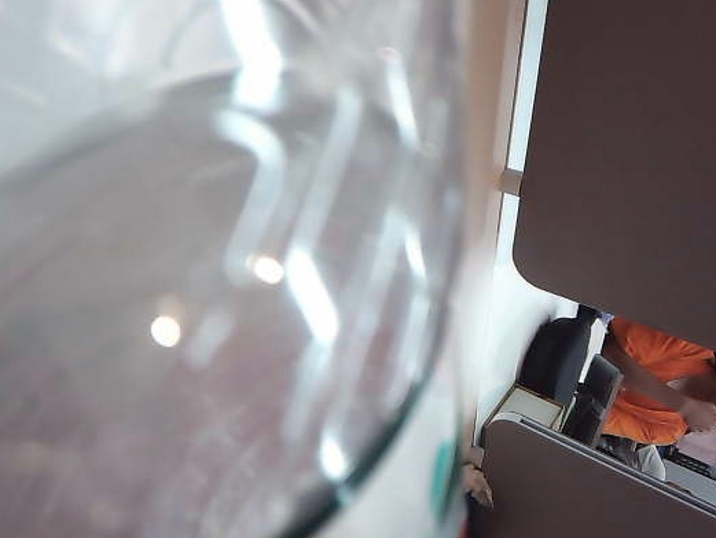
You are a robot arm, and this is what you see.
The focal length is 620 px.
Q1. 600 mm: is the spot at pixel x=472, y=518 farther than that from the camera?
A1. yes

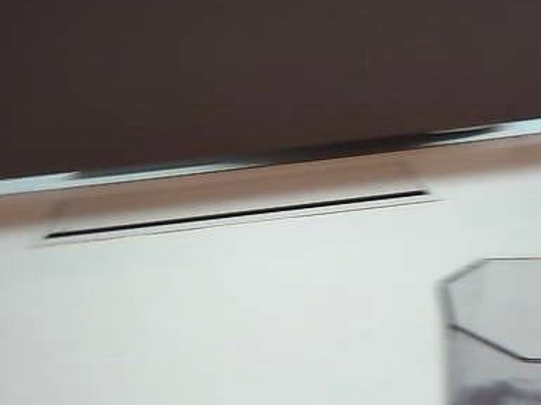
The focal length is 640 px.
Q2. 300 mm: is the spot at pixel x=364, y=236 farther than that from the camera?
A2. yes

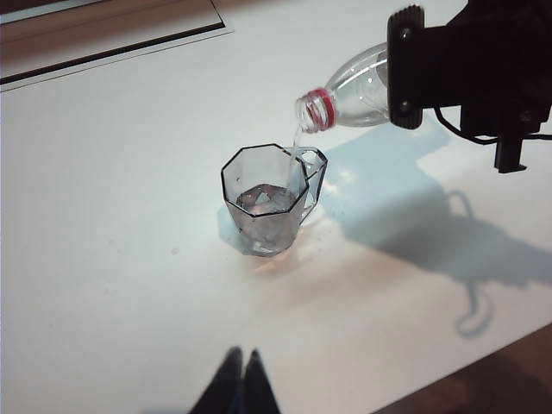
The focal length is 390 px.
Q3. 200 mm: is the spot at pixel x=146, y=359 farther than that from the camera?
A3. yes

